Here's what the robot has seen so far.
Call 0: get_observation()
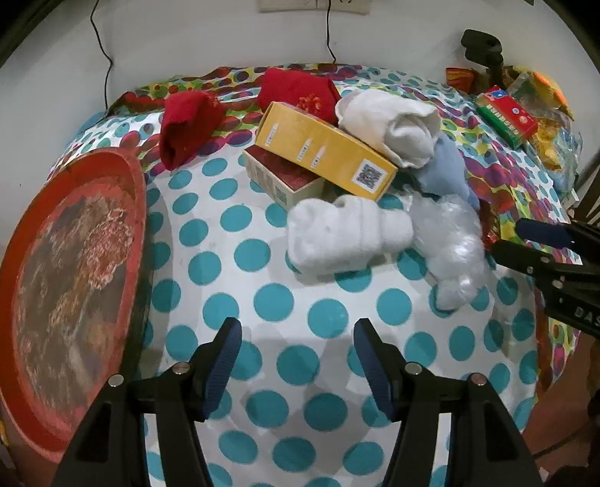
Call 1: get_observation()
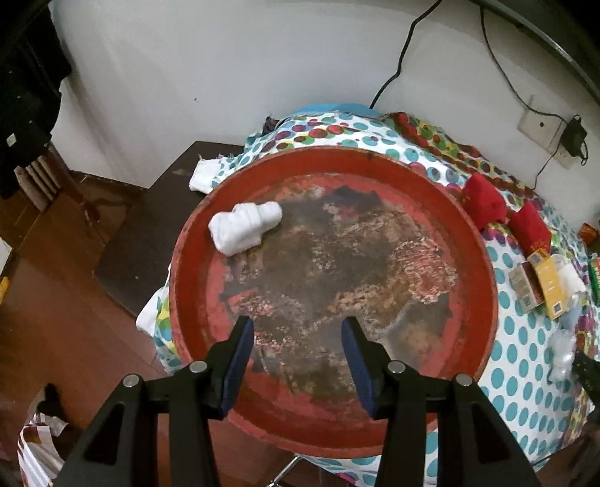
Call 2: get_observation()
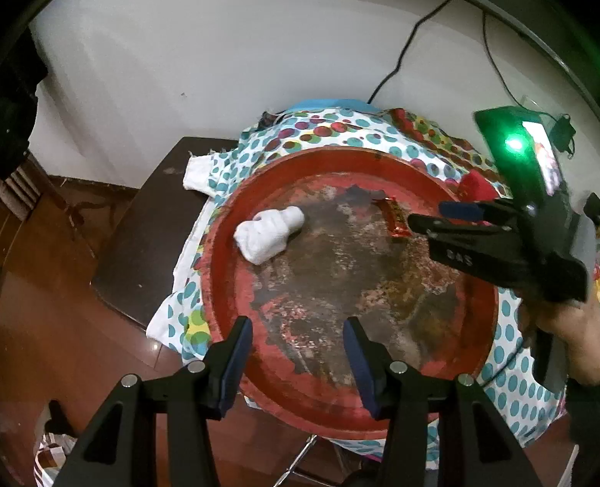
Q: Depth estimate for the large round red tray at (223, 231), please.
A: About 22.7 cm
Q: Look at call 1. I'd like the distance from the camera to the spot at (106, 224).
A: About 95.9 cm
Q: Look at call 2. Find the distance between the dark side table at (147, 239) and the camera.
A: About 41.6 cm
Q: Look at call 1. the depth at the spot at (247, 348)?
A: About 10.1 cm
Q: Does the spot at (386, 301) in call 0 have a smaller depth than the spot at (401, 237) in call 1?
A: Yes
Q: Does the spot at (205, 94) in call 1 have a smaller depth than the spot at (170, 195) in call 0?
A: No
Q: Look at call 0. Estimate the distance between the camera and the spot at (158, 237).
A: About 16.3 cm
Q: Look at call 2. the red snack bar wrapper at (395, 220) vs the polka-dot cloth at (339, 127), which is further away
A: The polka-dot cloth
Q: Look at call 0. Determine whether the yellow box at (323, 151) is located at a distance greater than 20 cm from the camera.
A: No
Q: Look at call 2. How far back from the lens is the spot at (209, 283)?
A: About 19.3 cm
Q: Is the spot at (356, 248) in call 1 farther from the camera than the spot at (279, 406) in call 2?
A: Yes
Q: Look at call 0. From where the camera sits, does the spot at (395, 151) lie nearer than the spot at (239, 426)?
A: No
